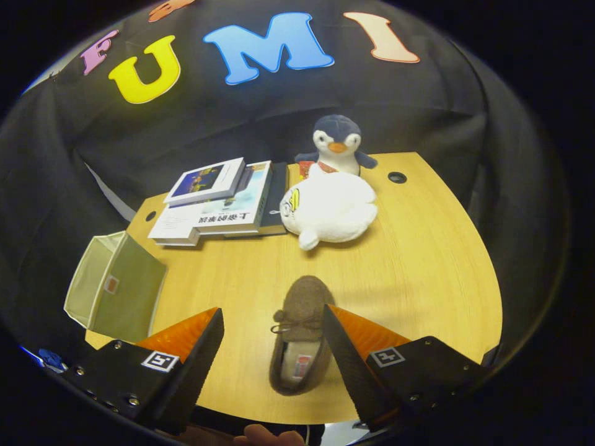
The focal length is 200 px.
**Looking at this photo, is the white plush located at (330, 207) or the point at (201, 206) farther from where the picture was taken?**
point at (201, 206)

**Roughly how much farther back than the penguin toy located at (336, 145) is the point at (194, 87)? In cm, please. Number only.**
10.4

**Seen from the camera, which is farther off, the point at (233, 225) or the point at (298, 367)?**
point at (233, 225)

**I want to know how far the penguin toy located at (336, 145) is from the light wooden desk located at (426, 260). In cm, please. Number only.**
31.2

**From this vantage point, how far off is the light wooden desk located at (426, 260)? In cm, please. Number only.**
34.7

